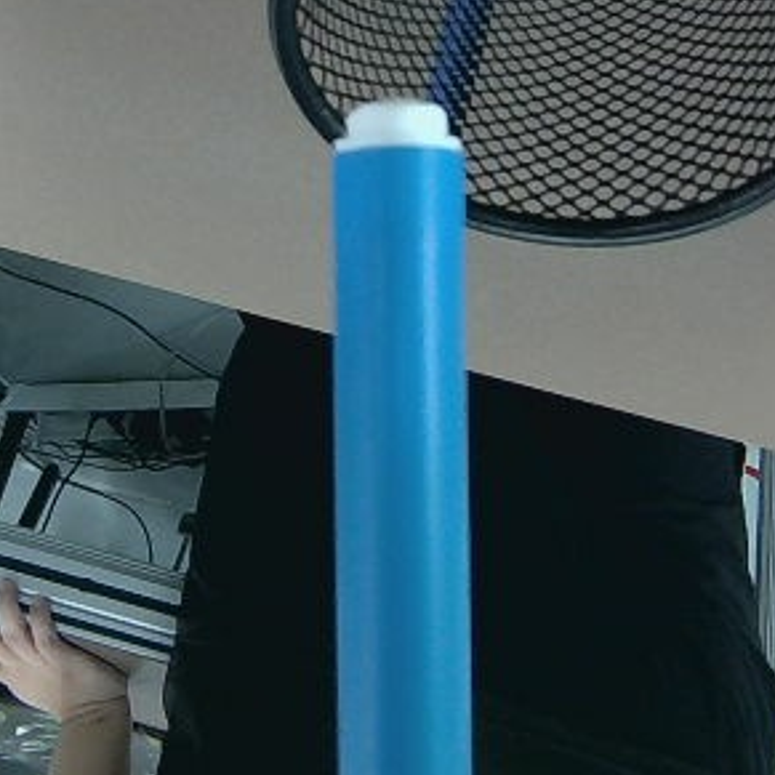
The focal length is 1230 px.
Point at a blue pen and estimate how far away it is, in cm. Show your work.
Position in the image: (403, 512)
Endpoints: (335, 491), (468, 489)
Size in the image = √((468 − 335)² + (491 − 489)²) = 133 px
Actual size ≈ 1.3 cm
Depth = focal length × actual size ÷ size in the image = 1230 × 1.3 ÷ 133 = 12.0 cm
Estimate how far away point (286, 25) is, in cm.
19.6
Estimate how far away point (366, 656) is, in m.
0.123
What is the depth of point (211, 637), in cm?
84.8
